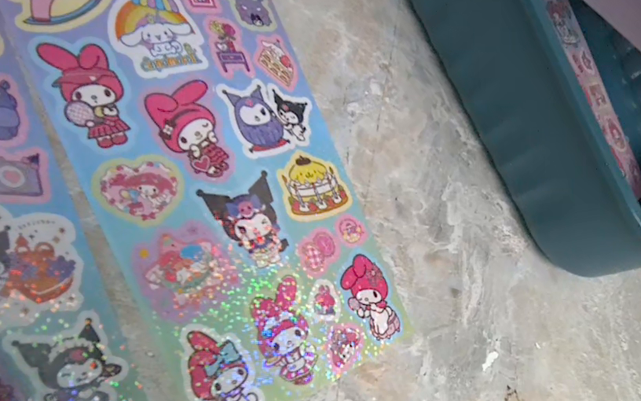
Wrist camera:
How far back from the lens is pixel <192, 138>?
20 cm
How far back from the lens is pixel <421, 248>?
22 cm
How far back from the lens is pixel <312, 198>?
21 cm
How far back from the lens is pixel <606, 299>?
26 cm
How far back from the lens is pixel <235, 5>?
22 cm
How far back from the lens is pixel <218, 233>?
19 cm
